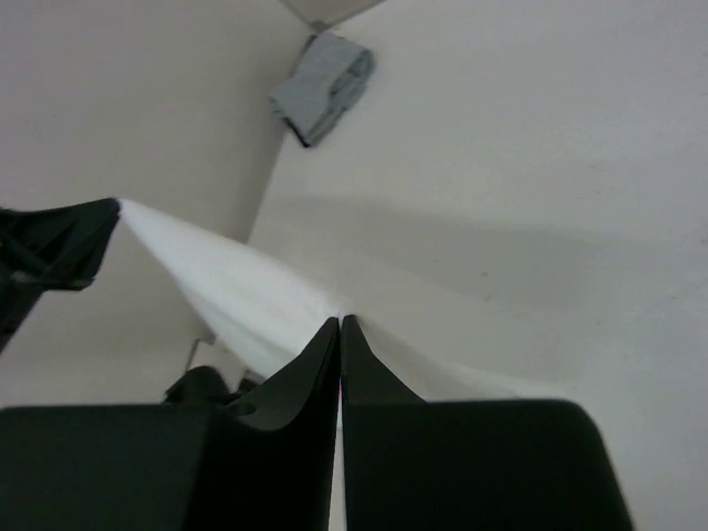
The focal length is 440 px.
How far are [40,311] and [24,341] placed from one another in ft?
0.17

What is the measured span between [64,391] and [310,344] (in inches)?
31.21

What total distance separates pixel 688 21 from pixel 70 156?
827 mm

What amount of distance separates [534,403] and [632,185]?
0.42 meters

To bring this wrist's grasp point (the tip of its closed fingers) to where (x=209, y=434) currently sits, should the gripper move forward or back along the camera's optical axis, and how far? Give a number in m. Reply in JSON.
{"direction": "back", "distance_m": 0.116}

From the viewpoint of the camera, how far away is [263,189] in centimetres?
93.8

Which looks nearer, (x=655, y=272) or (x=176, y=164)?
(x=655, y=272)

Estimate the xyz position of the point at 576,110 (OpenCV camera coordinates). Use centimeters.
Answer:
(22.6, -16.3, 44.2)

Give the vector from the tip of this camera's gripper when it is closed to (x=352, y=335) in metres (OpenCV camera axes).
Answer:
(0.004, 0.000, -0.025)

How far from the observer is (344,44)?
728 millimetres

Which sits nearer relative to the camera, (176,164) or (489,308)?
(489,308)

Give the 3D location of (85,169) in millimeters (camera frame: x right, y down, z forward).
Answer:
(-449, -165, 715)

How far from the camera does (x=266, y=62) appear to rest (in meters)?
0.92

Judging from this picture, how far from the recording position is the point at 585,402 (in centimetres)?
35.5

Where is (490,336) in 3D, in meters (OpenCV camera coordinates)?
(0.134, 0.067, 0.432)

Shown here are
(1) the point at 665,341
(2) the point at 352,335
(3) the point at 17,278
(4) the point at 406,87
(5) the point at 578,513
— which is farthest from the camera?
(4) the point at 406,87

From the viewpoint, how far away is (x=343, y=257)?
629mm

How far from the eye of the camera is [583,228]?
0.40 metres

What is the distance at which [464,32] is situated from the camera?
1.959 ft

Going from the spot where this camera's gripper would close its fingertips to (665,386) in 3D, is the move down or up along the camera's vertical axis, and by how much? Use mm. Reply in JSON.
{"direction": "down", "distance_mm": 68}

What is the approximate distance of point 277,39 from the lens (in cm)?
92.9

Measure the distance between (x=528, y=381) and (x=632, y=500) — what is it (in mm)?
113

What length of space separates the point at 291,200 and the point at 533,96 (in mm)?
438

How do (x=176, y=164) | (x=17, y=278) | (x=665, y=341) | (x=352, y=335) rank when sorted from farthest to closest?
(x=176, y=164), (x=17, y=278), (x=665, y=341), (x=352, y=335)

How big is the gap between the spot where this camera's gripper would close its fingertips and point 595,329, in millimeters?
303

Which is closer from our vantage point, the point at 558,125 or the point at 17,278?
the point at 17,278

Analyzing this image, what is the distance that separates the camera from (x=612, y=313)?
1.185 feet
